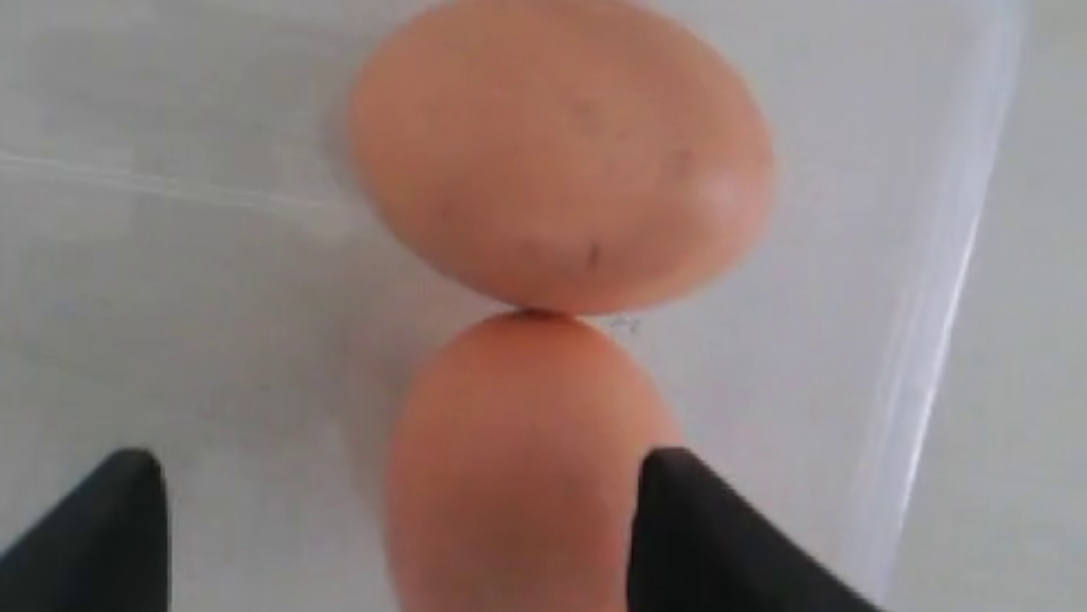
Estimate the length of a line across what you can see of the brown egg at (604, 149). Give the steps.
True span ≈ 5.6 cm
Opposite edges: (353, 149), (771, 149)
Span in pixels = 771 - 353 = 418 px
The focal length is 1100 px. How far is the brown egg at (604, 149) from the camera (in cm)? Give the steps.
Distance from the camera = focal length · true span / span in pixels = 1100 · 5.6 / 418 = 14.7 cm
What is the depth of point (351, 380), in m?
0.175
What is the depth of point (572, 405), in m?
0.145
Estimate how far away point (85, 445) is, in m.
0.169
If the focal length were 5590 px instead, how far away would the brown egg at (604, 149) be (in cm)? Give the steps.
Distance from the camera = focal length · true span / span in pixels = 5590 · 5.6 / 418 = 74.9 cm
